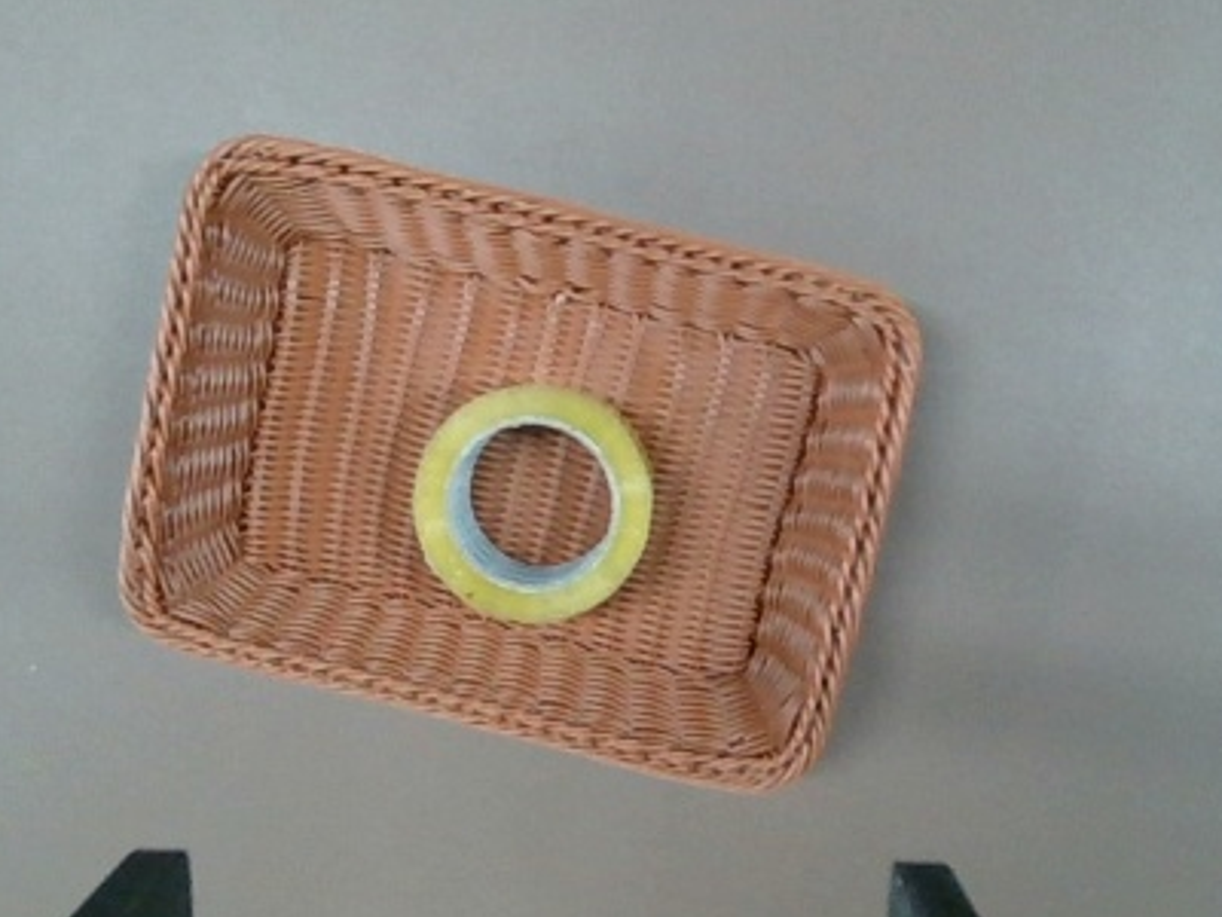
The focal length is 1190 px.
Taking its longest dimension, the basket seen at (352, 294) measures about 34.6 cm.
